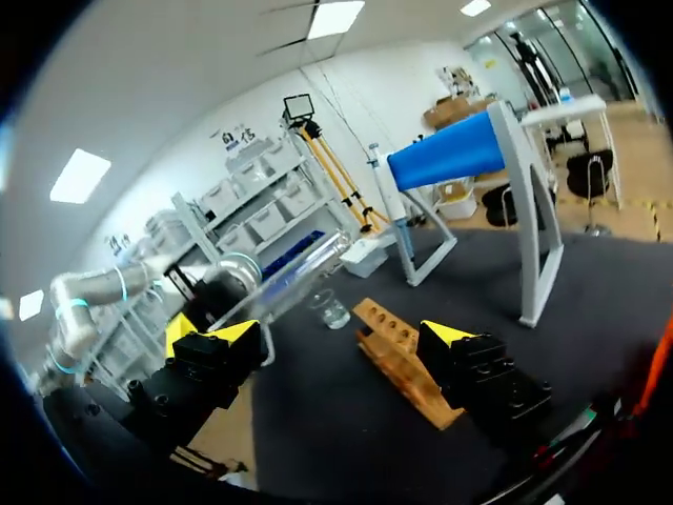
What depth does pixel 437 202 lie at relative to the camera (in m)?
2.269

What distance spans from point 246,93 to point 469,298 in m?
2.978

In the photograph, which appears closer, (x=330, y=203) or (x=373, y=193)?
(x=330, y=203)

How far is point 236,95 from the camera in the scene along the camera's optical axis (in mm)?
1996

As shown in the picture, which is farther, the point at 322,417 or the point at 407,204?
the point at 407,204

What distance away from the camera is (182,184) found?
1961 mm

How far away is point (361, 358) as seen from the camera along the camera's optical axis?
377mm

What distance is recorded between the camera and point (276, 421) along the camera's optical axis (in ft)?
1.045

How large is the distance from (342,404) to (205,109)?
9.336 ft

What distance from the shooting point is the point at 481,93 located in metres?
3.274

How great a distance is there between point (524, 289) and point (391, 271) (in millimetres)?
393

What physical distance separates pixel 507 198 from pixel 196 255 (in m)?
2.643

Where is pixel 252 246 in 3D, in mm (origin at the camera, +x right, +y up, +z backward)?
(-730, -8, -1739)

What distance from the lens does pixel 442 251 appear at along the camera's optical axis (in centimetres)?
48.8

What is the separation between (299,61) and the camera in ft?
6.817

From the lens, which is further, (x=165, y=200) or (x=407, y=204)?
(x=407, y=204)

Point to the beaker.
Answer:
(332,312)

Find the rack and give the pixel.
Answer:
(406,358)

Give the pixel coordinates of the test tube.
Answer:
(301, 269)

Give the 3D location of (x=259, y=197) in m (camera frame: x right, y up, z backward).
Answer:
(-0.833, 0.493, -2.115)
